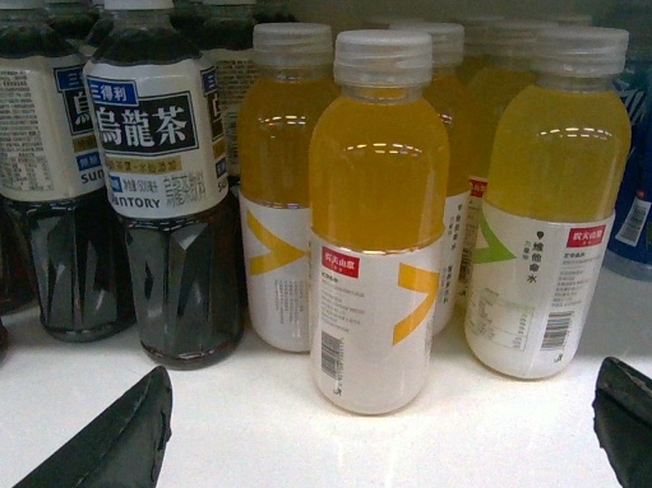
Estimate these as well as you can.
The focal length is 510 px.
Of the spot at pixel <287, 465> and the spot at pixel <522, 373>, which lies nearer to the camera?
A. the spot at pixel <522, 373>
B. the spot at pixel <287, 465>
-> B. the spot at pixel <287, 465>
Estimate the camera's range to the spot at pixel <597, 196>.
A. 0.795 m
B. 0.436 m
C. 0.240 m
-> C. 0.240 m
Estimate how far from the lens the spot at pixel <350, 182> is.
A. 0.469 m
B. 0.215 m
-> B. 0.215 m
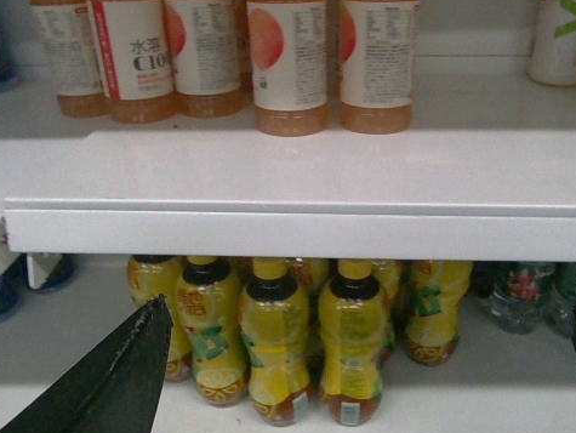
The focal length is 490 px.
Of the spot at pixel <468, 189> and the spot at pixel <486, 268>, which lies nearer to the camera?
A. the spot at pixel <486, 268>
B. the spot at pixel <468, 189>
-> B. the spot at pixel <468, 189>
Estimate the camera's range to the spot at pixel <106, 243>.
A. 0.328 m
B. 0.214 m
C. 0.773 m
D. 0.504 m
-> A. 0.328 m
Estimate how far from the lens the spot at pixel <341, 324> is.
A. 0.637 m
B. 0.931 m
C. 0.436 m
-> C. 0.436 m
